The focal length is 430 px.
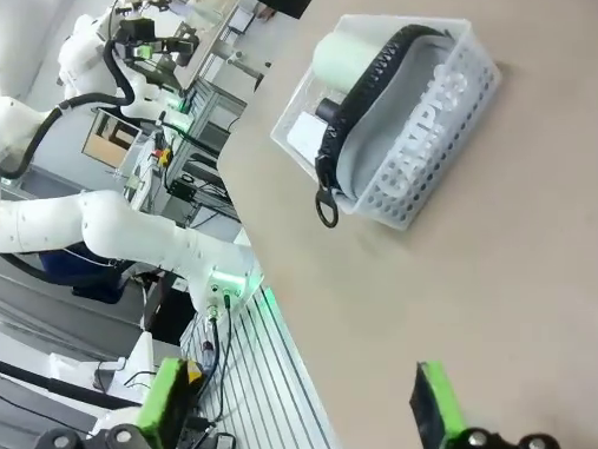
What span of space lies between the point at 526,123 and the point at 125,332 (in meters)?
3.219

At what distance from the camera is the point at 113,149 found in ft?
9.832

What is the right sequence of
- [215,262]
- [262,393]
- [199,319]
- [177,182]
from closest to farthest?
[262,393]
[215,262]
[199,319]
[177,182]

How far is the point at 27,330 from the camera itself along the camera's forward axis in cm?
254.9

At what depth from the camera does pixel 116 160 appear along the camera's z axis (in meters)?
3.044

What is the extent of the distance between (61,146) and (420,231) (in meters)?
5.269

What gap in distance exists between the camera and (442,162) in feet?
1.315

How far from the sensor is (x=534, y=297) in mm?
278

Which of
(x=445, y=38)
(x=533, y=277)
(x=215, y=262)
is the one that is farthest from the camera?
(x=215, y=262)

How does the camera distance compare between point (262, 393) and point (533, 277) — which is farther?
point (262, 393)

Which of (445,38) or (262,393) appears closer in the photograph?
(445,38)

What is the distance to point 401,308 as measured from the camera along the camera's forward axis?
1.263 ft

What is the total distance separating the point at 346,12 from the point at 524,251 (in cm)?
63.5

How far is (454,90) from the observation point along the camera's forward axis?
36.6cm

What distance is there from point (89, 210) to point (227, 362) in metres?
0.442

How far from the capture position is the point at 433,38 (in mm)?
375

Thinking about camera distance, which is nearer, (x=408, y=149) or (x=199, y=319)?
(x=408, y=149)

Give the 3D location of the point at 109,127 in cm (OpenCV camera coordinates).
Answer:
(-140.4, -73.0, 290.5)

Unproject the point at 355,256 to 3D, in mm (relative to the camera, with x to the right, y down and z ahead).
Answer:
(63, 35, 472)

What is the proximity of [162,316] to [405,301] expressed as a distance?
77.91 inches

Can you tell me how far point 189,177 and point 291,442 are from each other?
6.995 feet

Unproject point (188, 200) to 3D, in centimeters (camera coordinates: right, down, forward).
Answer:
(-62.7, -13.6, 236.1)

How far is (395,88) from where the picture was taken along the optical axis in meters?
0.388
